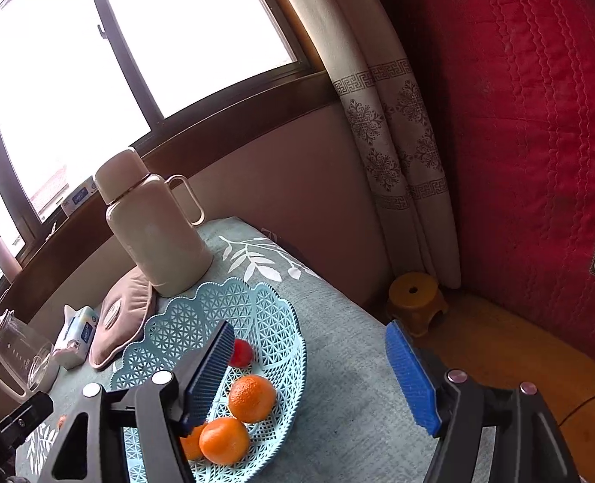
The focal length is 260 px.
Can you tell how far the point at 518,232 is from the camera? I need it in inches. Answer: Approx. 24.6 in
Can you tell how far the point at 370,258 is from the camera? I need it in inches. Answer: Approx. 39.8 in
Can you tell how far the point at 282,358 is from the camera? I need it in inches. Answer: Approx. 8.0 in
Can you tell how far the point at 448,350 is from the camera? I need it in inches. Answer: Approx. 31.3 in
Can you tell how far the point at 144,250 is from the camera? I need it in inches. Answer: Approx. 14.3 in
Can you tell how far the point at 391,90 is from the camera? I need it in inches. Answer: Approx. 25.4 in
